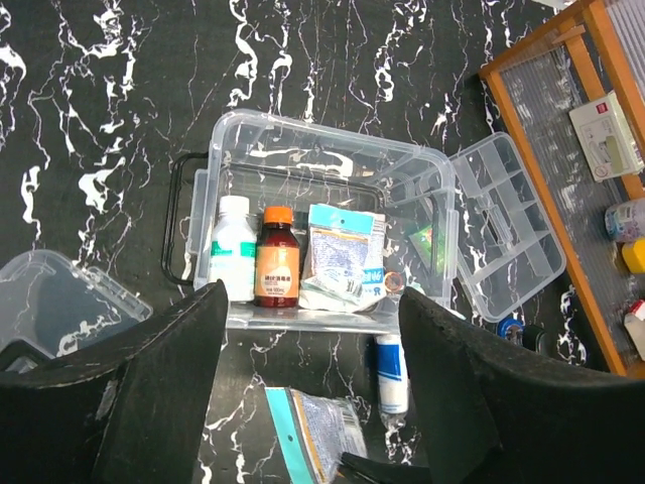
**Would choosing the white bottle near column 234, row 260 be an error if the request was for whichever of the white bottle near column 234, row 260 and the flat packet near column 343, row 257 is further left in the image?**
no

**Does moving the flat packet near column 343, row 257 a short way to the left in the image take it farther from the white bottle near column 234, row 260?**
no

